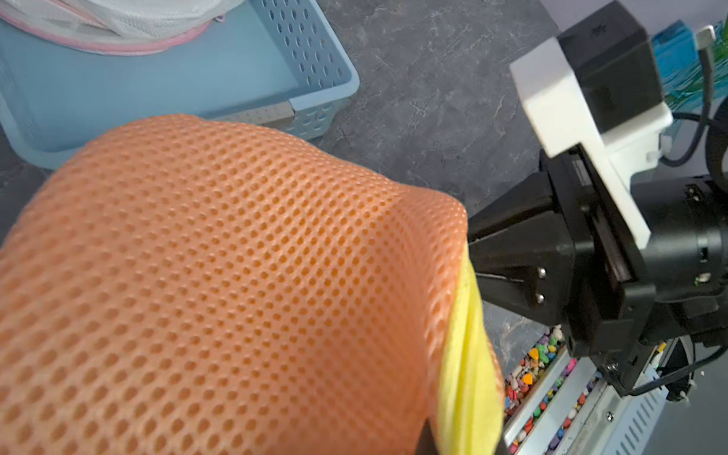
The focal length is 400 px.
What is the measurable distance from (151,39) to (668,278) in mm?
408

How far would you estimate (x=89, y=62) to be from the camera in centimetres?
36.2

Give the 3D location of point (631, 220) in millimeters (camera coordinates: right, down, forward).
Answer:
(110, -2, 146)

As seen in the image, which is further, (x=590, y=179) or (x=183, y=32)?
(x=183, y=32)

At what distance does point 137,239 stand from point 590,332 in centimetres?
17.1

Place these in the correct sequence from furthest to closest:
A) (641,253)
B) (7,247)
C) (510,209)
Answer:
1. (510,209)
2. (641,253)
3. (7,247)

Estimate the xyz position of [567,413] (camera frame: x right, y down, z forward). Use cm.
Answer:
(20.6, 17.7, 37.7)

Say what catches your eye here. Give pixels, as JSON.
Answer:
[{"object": "mesh", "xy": [185, 322]}]

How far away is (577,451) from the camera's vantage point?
1.193ft

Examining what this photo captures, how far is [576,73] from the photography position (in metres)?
0.121

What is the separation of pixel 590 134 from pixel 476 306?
3.24 inches

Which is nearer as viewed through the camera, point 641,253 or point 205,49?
point 641,253

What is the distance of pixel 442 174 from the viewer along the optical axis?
43.3 cm

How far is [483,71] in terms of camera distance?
20.36 inches

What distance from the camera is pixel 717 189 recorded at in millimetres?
153

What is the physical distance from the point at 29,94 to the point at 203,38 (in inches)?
5.09

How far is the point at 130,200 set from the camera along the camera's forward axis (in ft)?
0.362

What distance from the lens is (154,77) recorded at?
37.3cm
